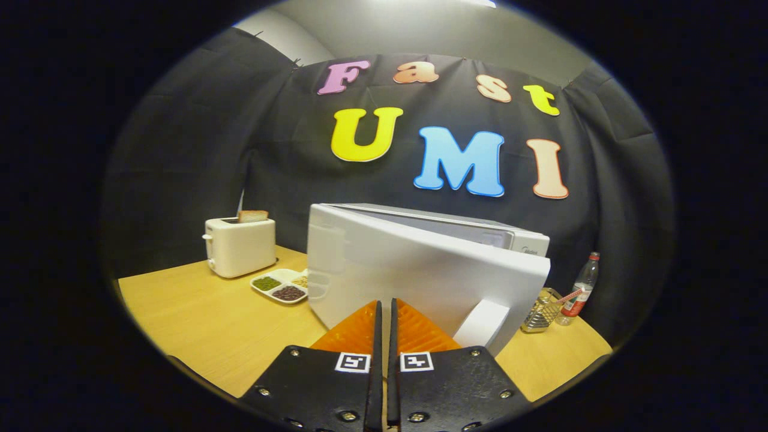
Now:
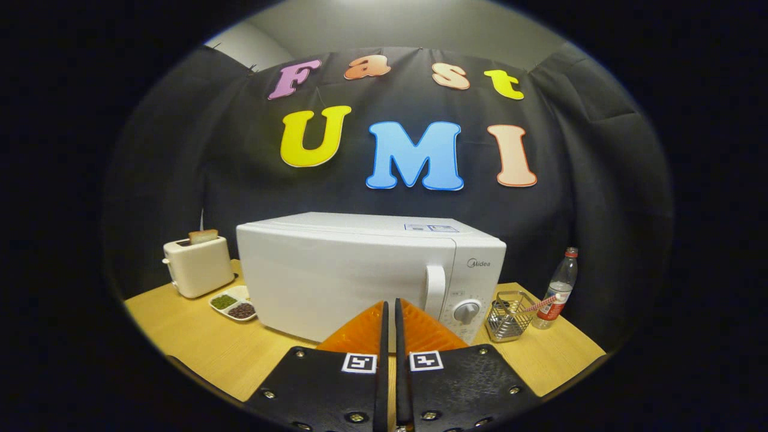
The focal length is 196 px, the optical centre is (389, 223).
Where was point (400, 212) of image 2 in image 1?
[445, 212]
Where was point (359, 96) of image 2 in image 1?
[409, 100]
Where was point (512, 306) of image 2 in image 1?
[542, 301]
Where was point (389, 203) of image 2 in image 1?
[435, 203]
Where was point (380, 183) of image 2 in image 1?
[428, 183]
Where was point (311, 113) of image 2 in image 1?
[363, 111]
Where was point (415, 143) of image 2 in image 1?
[462, 149]
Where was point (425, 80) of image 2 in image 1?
[471, 90]
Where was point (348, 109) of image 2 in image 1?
[400, 111]
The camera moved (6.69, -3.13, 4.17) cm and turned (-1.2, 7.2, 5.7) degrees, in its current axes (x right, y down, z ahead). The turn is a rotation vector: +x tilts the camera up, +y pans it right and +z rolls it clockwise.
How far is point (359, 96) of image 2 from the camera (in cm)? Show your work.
Match in image 1: (409, 100)
Lens distortion: too large to triangulate
Depth: about 65.5 cm
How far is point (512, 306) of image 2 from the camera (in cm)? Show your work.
Match in image 1: (542, 301)
Lens distortion: too large to triangulate
Depth: about 32.4 cm
